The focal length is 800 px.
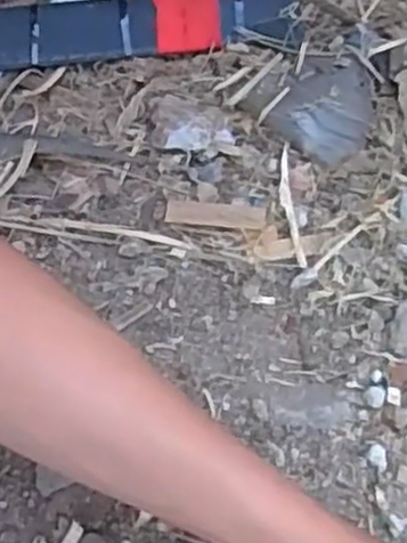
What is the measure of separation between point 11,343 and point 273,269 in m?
0.234

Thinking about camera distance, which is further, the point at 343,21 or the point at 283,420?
the point at 343,21

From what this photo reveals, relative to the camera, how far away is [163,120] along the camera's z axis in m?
0.561

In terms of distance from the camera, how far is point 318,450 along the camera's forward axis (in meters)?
0.476

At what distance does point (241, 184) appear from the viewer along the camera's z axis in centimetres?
55.8

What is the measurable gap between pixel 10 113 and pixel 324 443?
340 mm

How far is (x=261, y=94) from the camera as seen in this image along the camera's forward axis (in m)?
0.588

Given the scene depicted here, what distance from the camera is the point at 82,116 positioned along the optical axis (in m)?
0.609

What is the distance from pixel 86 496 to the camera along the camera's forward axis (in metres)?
0.480

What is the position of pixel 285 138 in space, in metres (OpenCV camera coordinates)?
(0.060, -0.098, 0.582)

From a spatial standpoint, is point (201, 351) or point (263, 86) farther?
point (263, 86)

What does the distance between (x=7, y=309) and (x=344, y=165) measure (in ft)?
1.018

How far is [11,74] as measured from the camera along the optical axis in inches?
24.68

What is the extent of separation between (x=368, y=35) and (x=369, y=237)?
16.8 centimetres

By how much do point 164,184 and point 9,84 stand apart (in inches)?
6.61

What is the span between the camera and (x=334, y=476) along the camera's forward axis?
470 mm

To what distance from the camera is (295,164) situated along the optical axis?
57.8 centimetres

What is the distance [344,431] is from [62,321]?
8.09 inches

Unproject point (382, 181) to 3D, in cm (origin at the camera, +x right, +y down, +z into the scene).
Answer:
(12.5, -6.3, 56.1)

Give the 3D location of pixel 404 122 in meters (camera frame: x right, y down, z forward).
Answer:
(0.145, -0.108, 0.575)
